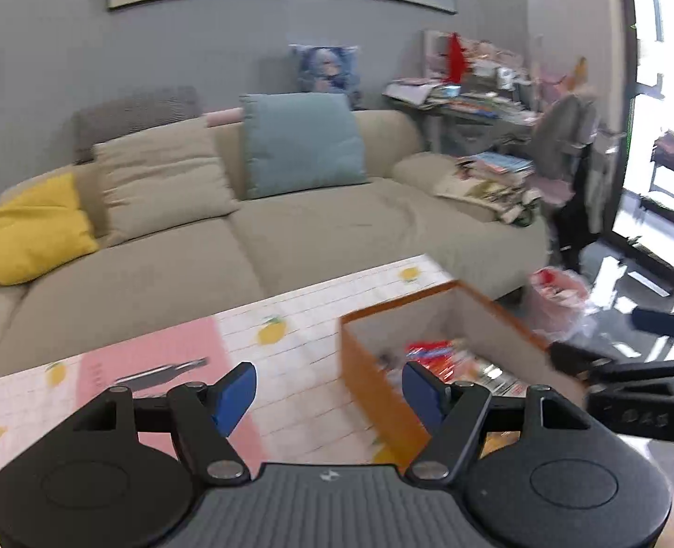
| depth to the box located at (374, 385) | 372 millimetres |
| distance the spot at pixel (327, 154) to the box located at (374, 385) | 1023 millimetres |
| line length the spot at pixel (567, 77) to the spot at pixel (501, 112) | 1184 millimetres |
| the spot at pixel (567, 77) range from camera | 1626 millimetres |
